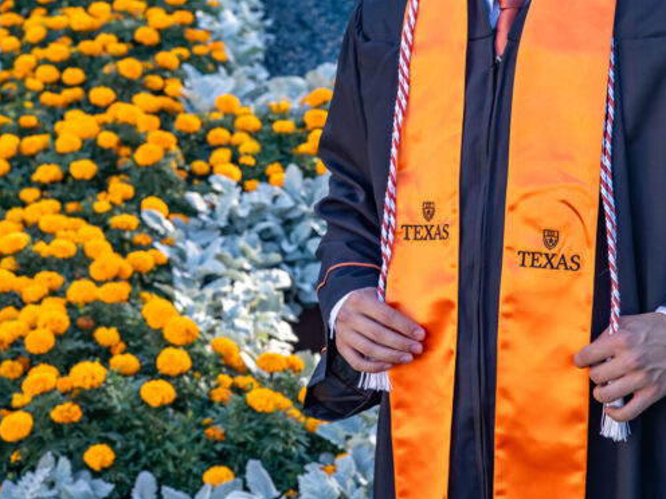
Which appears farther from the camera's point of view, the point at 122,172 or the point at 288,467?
the point at 122,172

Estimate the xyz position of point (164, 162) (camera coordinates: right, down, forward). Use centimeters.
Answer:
(-63, -32, 471)

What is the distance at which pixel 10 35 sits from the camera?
19.1 feet

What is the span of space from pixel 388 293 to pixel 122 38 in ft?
12.1

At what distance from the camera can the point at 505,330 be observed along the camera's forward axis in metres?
2.06

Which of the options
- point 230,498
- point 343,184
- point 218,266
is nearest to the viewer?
point 343,184

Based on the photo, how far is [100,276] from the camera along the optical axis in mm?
3910

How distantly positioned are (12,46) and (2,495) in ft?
9.26

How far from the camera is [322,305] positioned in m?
2.23

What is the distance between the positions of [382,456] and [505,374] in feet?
1.02

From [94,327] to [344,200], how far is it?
1.65 meters

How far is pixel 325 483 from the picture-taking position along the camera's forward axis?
3322 millimetres

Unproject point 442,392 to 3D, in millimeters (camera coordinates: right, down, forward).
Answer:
(175, 231, 2112)

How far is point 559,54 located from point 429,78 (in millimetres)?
222

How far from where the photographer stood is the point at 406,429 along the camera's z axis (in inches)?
85.3

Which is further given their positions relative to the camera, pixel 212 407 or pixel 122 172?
pixel 122 172

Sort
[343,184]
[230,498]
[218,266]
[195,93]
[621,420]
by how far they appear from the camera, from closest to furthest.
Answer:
[621,420] → [343,184] → [230,498] → [218,266] → [195,93]

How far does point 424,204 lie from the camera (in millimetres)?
2123

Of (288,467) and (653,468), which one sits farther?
(288,467)

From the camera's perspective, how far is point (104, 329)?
12.0 feet

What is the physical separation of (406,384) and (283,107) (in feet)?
10.5

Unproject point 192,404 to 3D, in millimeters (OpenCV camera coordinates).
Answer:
(-392, 433, 3578)

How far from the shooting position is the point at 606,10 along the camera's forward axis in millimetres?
2034
